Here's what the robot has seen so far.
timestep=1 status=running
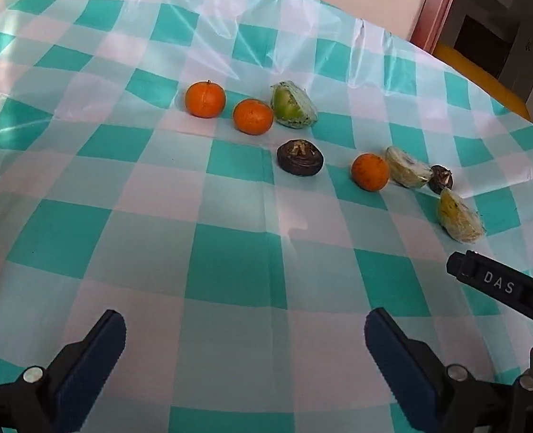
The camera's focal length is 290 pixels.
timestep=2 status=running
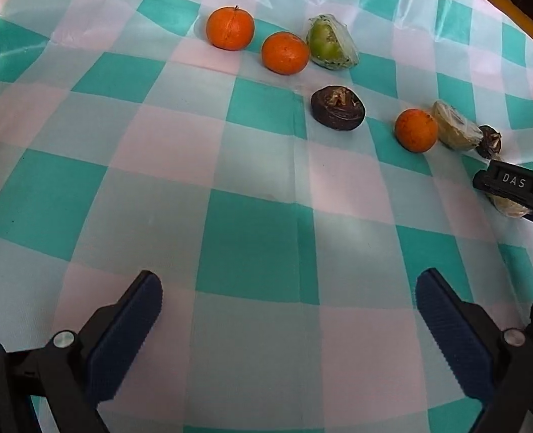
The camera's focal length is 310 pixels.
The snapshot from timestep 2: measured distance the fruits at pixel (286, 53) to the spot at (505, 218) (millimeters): 255
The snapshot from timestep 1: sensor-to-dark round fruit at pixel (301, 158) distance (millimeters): 252
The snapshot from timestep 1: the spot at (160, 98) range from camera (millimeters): 297
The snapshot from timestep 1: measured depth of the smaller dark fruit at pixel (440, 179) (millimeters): 324
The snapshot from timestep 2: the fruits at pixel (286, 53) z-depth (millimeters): 228
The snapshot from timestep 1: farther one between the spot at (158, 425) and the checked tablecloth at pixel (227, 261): checked tablecloth at pixel (227, 261)
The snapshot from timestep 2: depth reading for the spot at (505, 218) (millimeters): 235
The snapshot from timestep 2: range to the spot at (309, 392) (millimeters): 114
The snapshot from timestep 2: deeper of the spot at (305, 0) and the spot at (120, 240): spot at (305, 0)
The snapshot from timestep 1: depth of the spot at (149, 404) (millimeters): 99
